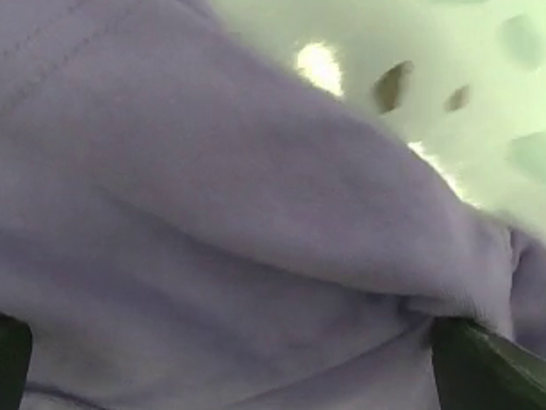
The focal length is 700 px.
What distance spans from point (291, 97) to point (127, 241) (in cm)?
4.4

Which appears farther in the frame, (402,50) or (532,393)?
(402,50)

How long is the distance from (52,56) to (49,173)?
23 mm

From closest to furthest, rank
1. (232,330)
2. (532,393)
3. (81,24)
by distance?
(532,393) < (81,24) < (232,330)

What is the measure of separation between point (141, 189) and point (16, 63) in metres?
0.033

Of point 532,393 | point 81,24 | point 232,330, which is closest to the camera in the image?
point 532,393

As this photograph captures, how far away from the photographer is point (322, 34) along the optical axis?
0.452 ft

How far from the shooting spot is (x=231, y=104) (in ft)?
0.442

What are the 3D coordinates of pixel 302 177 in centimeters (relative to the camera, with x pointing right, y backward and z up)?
(0.6, -14.0, 0.6)

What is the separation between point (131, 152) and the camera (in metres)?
0.134

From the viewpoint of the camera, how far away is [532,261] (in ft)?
0.502

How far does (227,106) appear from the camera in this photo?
0.135 metres

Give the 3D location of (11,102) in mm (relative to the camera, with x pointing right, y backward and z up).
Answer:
(-49, -129, 19)

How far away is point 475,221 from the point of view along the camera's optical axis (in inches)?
5.85

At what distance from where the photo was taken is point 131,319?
0.474ft

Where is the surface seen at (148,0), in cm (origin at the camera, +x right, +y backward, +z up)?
(-2.3, -12.9, 3.8)

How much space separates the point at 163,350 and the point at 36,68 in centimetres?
6.3

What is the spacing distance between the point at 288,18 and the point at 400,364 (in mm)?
80

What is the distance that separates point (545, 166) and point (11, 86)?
0.359 ft

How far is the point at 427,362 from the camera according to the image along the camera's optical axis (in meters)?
0.157

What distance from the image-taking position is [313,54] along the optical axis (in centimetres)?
13.9
